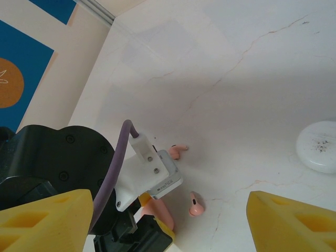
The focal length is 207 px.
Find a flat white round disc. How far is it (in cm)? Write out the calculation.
Location: (317, 146)
Edges: (315, 123), (315, 170)
Span in the image = 170 - 123 = 47 px
True span ≈ 4.6 cm
Depth = focal length × true span / span in the image = 207 × 4.6 / 47 = 20.3 cm
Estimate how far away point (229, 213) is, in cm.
24.3
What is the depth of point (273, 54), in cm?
27.8
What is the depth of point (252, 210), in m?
0.09
